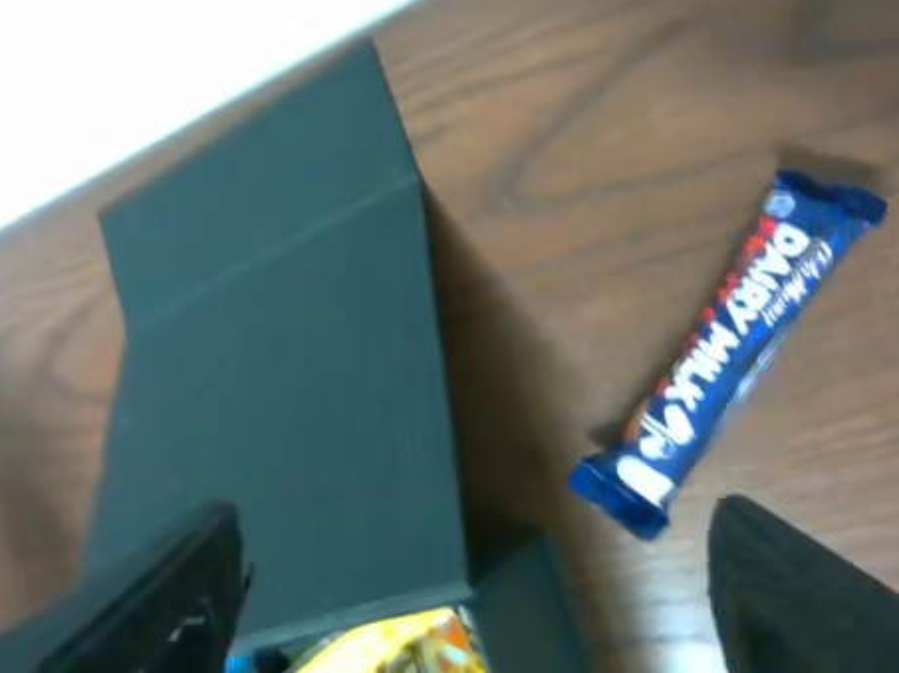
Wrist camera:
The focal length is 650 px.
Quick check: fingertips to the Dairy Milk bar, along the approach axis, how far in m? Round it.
0.13m

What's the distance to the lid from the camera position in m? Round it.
0.32m

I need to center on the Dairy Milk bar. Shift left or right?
Right

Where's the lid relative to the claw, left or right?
Left

